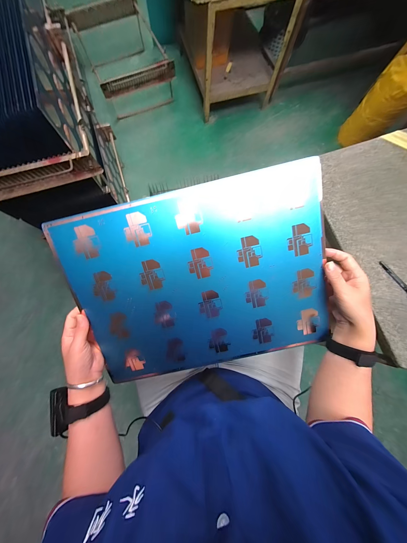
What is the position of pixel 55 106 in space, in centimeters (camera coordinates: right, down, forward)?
(-39.0, -43.7, 51.0)

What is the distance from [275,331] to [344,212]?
1.354 feet

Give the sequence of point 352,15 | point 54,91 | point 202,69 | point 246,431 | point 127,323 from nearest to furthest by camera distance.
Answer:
point 246,431, point 127,323, point 54,91, point 202,69, point 352,15

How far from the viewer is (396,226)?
1.730 feet

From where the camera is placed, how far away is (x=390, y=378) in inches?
35.28

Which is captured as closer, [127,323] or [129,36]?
[127,323]

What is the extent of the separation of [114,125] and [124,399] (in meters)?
1.513

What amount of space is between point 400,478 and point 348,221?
524 millimetres

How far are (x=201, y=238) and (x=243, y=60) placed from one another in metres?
1.392

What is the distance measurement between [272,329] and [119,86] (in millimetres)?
1357

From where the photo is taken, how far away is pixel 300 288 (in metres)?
0.352

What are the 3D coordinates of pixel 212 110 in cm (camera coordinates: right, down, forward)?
(5.1, -92.7, 111.5)

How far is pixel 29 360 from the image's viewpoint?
0.890m

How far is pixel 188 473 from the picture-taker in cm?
21.1

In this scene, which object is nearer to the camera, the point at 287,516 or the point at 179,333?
the point at 287,516

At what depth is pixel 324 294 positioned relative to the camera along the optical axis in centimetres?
35.7

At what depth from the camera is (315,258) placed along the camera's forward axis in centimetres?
33.7

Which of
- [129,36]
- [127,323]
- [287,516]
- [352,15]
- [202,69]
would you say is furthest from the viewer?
[352,15]

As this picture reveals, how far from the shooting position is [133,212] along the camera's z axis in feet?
1.025

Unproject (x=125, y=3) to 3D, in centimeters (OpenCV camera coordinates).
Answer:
(-42.2, -145.4, 104.9)

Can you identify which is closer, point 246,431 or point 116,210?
point 246,431

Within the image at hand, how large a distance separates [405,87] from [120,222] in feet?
4.318

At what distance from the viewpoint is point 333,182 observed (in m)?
0.555
